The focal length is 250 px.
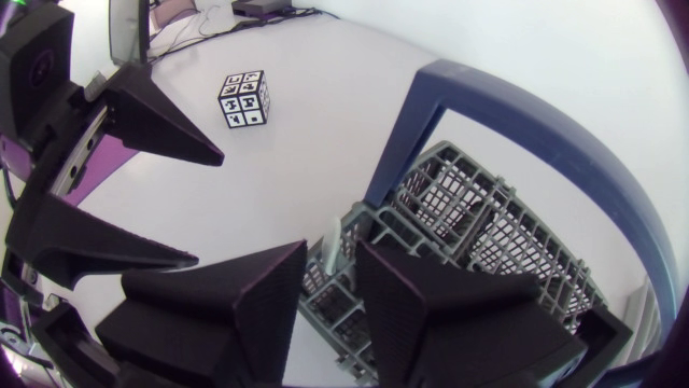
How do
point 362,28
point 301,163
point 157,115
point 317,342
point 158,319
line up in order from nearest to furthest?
1. point 158,319
2. point 157,115
3. point 317,342
4. point 301,163
5. point 362,28

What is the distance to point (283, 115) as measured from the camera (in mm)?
359

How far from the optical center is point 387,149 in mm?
93

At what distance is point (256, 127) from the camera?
1.135 ft

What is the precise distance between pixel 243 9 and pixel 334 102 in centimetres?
65.5

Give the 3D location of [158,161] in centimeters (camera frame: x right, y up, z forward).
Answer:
(-27.8, 3.3, 31.4)

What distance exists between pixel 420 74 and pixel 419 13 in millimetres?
568

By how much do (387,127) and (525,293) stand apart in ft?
1.063

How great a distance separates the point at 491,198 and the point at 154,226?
14.24 inches

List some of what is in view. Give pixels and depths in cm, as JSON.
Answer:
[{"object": "marker-printed cube", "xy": [247, 101], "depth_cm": 31.3}]

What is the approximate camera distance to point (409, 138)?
80mm

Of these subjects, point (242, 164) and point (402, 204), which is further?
point (242, 164)

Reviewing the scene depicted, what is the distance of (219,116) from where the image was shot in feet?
1.198

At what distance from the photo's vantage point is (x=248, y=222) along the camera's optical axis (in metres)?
0.260

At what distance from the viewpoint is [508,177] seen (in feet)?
0.961

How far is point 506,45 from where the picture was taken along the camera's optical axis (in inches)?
13.88

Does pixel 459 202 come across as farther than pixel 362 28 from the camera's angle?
No

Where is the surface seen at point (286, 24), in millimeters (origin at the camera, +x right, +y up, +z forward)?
(-142, 467, 610)
